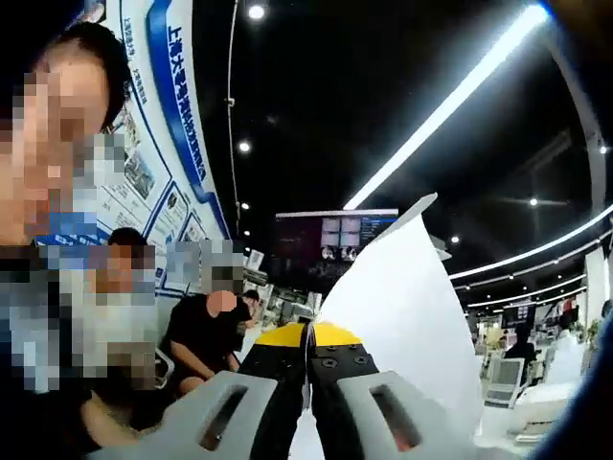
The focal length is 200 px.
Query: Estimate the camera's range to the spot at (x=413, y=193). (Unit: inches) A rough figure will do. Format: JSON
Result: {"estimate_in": 95}
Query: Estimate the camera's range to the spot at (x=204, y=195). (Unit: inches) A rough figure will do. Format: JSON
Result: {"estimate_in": 101}
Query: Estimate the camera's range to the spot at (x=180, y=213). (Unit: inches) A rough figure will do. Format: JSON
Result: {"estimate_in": 79}
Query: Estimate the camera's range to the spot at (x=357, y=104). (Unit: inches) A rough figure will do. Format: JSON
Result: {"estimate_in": 65}
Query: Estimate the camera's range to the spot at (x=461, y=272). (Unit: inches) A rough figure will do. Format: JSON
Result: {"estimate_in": 137}
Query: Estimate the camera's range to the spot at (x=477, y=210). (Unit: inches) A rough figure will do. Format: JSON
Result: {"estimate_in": 83}
